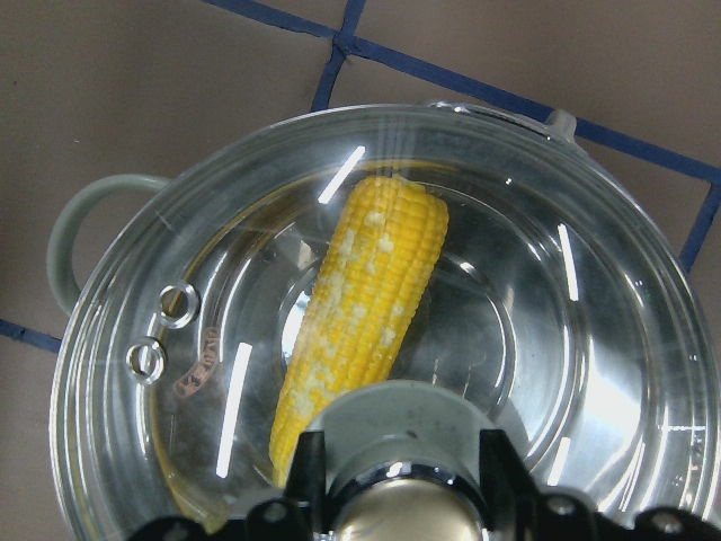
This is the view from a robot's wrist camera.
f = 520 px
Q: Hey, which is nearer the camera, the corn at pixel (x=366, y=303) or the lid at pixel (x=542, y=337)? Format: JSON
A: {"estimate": "corn"}
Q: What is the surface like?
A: It is a brownish surface marked with blue lines.
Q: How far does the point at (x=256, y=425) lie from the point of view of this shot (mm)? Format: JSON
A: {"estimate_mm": 276}
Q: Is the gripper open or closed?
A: Open, with its fingers apart
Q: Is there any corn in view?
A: Yes, a yellow cob of corn is visible.
